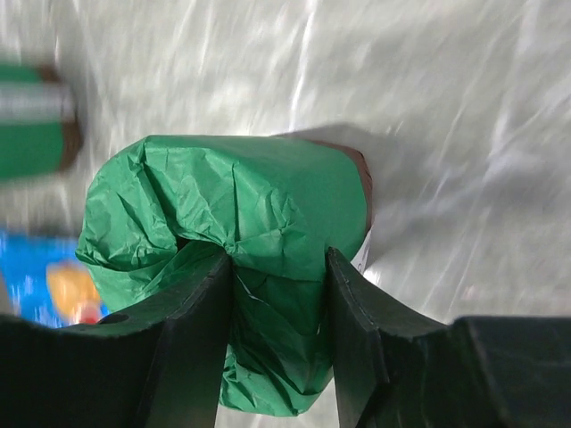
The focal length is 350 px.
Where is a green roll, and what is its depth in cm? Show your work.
Pixel: (40, 138)
Edge pixels: (40, 67), (40, 174)
Apparent span = 174 - 67 = 107 px
Real span: about 9.1 cm
Distance from the camera = focal length * real span / apparent span = 350 * 9.1 / 107 = 29.8 cm
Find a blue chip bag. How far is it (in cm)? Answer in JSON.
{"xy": [52, 293], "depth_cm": 36.1}
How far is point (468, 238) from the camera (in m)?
0.194
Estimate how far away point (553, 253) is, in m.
0.178
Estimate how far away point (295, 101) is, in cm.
22.1
